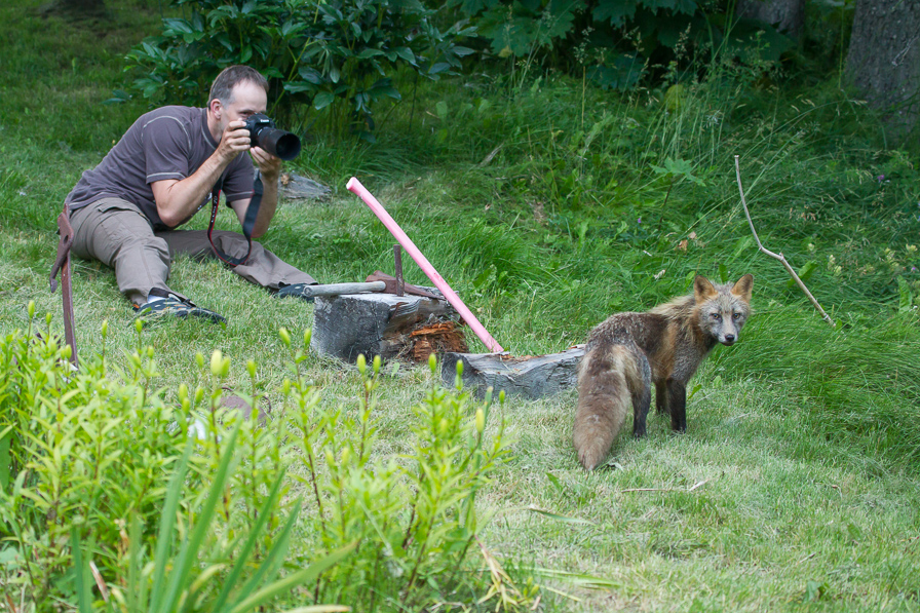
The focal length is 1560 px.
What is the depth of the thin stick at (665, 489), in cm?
591.4
